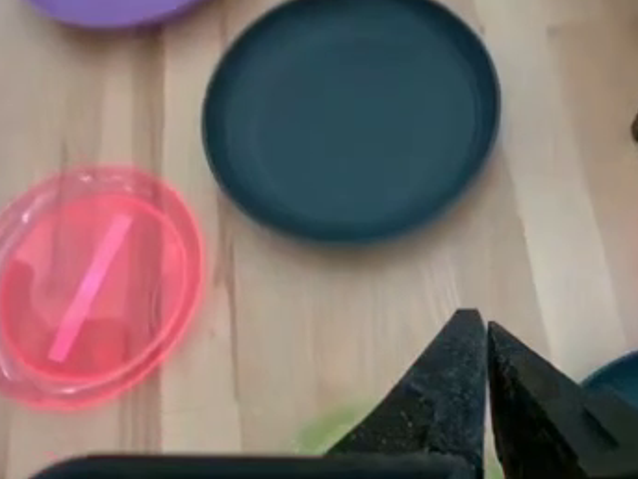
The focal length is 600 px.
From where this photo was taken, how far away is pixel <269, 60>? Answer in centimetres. Approx. 43.1 centimetres
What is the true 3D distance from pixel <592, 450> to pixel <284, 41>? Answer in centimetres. Approx. 41.2 centimetres
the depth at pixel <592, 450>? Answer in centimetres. Approx. 5.6 centimetres
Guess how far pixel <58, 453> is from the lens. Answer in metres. Approx. 0.385 metres
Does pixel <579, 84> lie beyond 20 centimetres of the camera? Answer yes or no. Yes
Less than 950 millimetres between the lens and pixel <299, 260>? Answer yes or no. Yes
